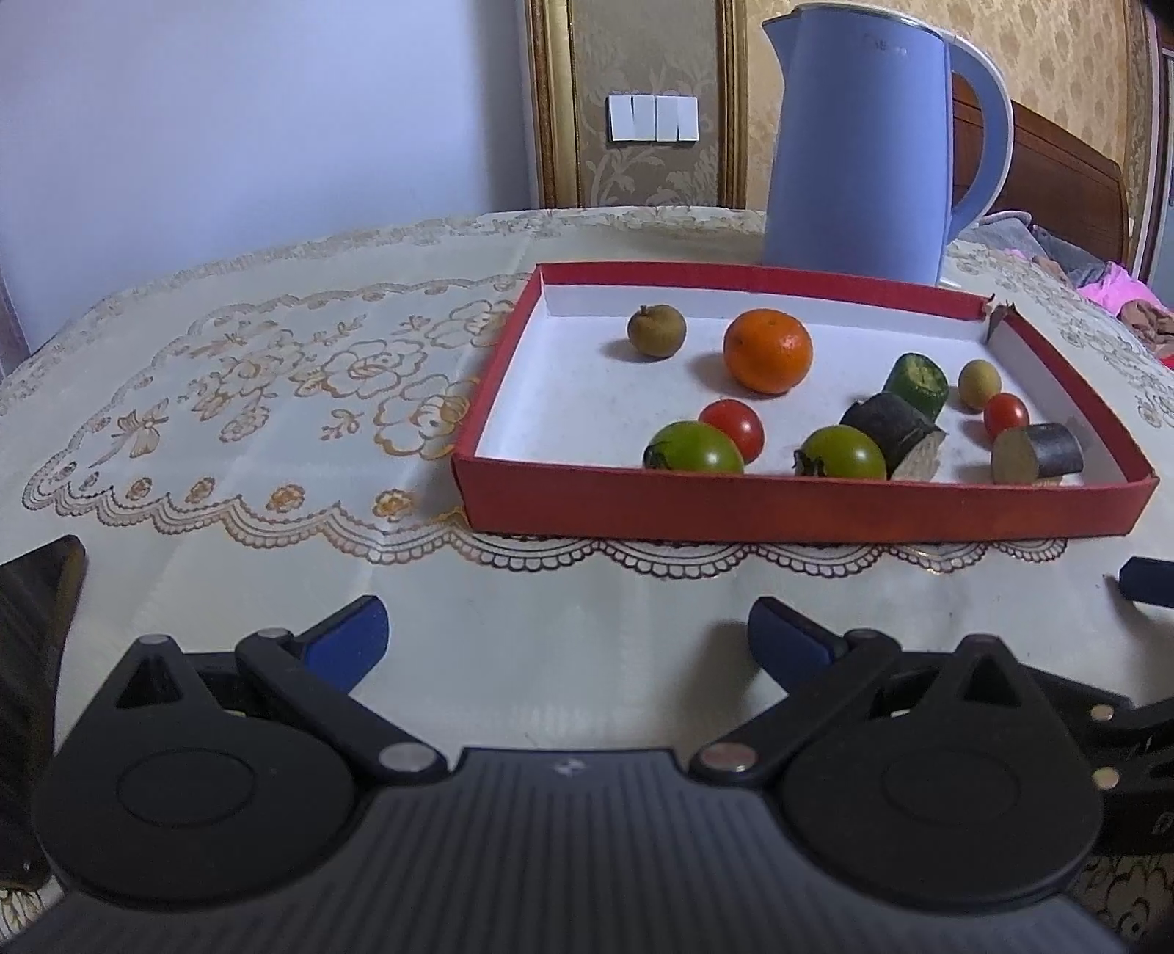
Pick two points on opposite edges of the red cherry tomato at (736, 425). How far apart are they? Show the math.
Physical size ≈ 2.6 cm
Edges: (713, 403), (762, 448)
Size in pixels = √((762 − 713)² + (448 − 403)²) = 67 px
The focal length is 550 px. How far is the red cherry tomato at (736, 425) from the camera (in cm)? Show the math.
Depth = focal length × physical size / size in pixels = 550 × 2.6 / 67 = 21.3 cm
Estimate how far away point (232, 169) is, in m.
0.77
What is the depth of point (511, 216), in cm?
56.2
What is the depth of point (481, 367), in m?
0.28
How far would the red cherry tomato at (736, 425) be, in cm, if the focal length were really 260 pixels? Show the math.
Depth = focal length × physical size / size in pixels = 260 × 2.6 / 67 = 10.1 cm
